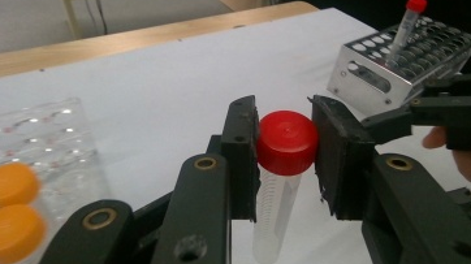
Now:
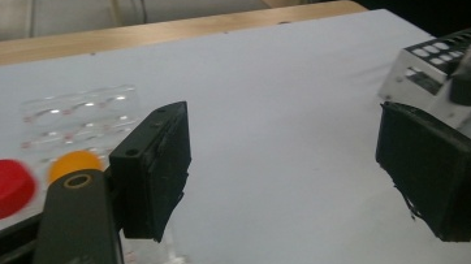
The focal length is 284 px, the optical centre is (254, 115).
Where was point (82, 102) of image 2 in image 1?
[25, 118]
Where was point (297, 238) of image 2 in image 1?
[250, 229]
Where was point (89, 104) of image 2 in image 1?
[32, 120]
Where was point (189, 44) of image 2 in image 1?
[143, 54]
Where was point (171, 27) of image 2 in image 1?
[125, 38]
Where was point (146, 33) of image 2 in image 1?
[99, 45]
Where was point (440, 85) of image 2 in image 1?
[379, 76]
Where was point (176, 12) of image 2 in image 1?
[138, 21]
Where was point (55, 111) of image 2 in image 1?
out of view
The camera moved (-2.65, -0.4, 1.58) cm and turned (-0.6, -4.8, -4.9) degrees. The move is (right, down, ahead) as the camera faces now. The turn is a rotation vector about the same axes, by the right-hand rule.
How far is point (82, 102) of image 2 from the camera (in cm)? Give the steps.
Same point in image 1: (25, 118)
Lens distortion: small
Without the rotation = (25, 118) rotated by (0.6, 4.8, 4.9) degrees = (62, 98)
Shift in x = 62 - 82 = -20 px
Pixels from centre = 62 - 254 = -192 px
Depth = (focal length · move right - pixels from centre · move ahead) / shift = (284 · (-2.65) - (-192) · 1.58) / (-20) = (-752.6 - (-303.36)) / (-20) = -449.24 / (-20) = 22.5 cm
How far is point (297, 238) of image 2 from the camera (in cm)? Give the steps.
Same point in image 1: (250, 229)
Lens distortion: small
Without the rotation = (250, 229) rotated by (0.6, 4.8, 4.9) degrees = (264, 226)
Shift in x = 264 - 297 = -33 px
Pixels from centre = 264 - 254 = 10 px
Depth = (focal length · move right - pixels from centre · move ahead) / shift = (284 · (-2.65) - 10 · 1.58) / (-33) = (-752.6 - 15.8) / (-33) = -768.4 / (-33) = 23.3 cm
